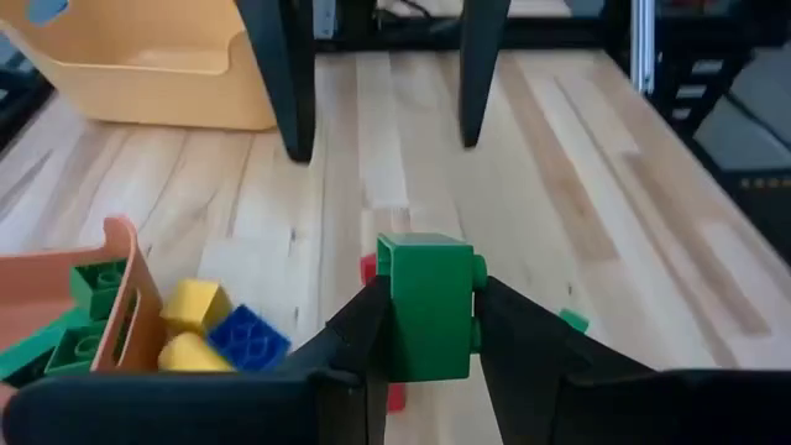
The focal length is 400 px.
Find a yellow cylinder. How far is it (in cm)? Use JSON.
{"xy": [188, 354], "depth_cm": 24.6}
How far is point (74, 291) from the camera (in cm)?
24.4
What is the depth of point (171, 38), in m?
0.512
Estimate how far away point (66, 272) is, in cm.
27.3
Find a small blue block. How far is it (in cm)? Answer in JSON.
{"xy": [245, 340], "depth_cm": 26.1}
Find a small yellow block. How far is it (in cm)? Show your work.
Position in the image: (195, 309)
Opposite edges: (178, 286), (212, 327)
Size in the image = √((212 − 178)² + (327 − 286)²) = 53 px
Real size ≈ 3.7 cm
Depth = focal length × real size / size in the image = 400 × 3.7 / 53 = 27.9 cm
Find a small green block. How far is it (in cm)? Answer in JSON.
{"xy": [94, 278], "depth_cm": 25.3}
